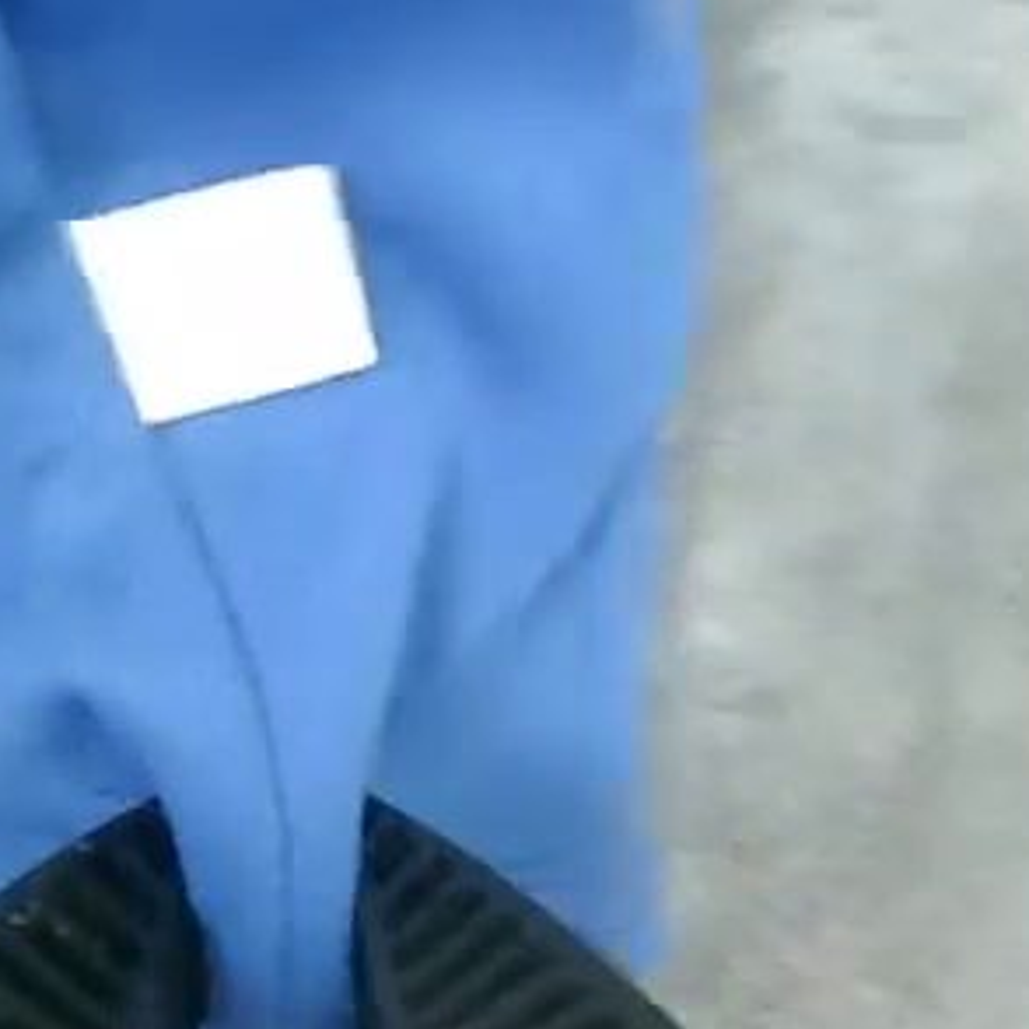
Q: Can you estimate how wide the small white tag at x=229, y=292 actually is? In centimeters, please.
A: 2.1 centimeters.
